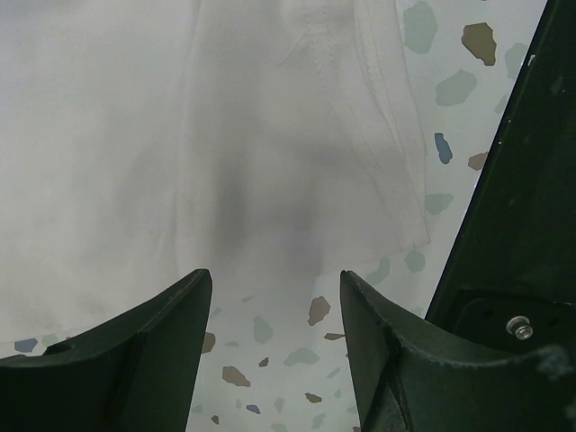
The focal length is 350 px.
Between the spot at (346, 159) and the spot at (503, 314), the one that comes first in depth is the spot at (346, 159).
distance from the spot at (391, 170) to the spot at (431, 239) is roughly 4.6 cm
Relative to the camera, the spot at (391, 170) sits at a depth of 17.0 cm.
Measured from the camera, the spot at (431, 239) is 18.6 cm away.
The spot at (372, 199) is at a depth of 17.5 cm.
